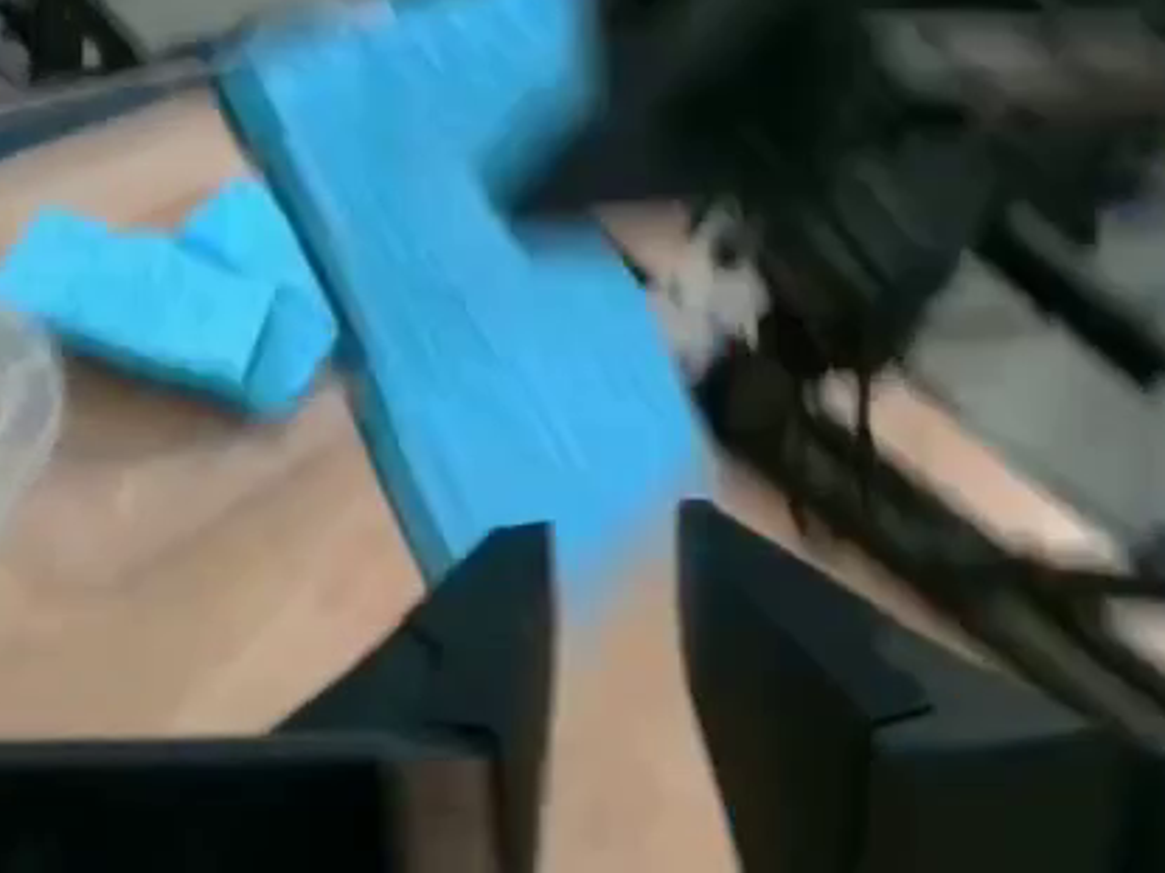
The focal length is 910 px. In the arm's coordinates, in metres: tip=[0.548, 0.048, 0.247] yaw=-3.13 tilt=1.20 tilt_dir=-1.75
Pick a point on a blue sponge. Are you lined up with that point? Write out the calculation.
Blue sponge: at (147, 307)
Spot straight below the gripper: below the picture
Gap right in the picture ~ -0.082 m
Gap up in the picture ~ 0.226 m
Picture right, in the arm's axes = (cos(yaw), sin(yaw)) = (cos(-3.13), sin(-3.13)) = (-1.000, -0.012)
Picture up, in the arm's axes = (-sin(yaw), cos(yaw)) = (0.012, -1.000)
Move = gap right * picture right + gap up * picture up = -0.082 * (-1.000, -0.012) + 0.226 * (0.012, -1.000) = (0.085, -0.225) m
New position = tip + move = (0.548, 0.048) + (0.085, -0.225) = (0.633, -0.177) m
Length of the move = sqrt(0.085**2 + (-0.225)**2) = 0.241 m
Lined up (within 0.02 m)? 0.241 >= 0.02, so no
